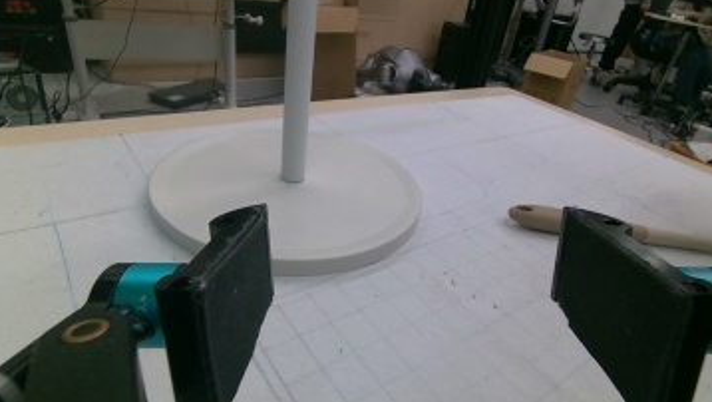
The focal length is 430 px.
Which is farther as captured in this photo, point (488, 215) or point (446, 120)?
point (446, 120)

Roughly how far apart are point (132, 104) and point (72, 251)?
2.22 m

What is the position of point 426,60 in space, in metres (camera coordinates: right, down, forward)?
(0.560, -1.102, 3.407)

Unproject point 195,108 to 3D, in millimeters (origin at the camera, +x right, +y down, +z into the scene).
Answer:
(-807, -467, 2227)

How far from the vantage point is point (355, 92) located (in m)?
2.48

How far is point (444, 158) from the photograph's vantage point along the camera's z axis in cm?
45.8

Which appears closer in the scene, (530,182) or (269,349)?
(269,349)

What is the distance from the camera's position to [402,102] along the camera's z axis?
0.60 meters

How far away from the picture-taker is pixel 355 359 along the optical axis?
0.723ft

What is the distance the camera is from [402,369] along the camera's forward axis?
0.715 feet

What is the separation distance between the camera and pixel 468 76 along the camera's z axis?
60.58 inches

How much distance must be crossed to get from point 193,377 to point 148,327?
0.01 meters

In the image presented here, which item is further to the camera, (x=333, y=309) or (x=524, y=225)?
(x=524, y=225)

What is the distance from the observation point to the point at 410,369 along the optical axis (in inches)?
8.60

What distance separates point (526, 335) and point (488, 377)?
0.143 feet

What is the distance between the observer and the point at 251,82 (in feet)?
8.67

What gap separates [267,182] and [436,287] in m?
0.16

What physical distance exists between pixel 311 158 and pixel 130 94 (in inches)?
90.20

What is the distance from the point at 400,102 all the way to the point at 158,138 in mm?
321

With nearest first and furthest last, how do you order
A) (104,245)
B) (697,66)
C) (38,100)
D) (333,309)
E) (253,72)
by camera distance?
1. (333,309)
2. (104,245)
3. (38,100)
4. (253,72)
5. (697,66)

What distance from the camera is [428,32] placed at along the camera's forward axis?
129.17 inches

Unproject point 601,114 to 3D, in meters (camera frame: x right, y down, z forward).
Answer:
(1.798, -0.633, 3.092)

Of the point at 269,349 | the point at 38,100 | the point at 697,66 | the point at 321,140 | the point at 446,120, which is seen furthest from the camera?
the point at 697,66
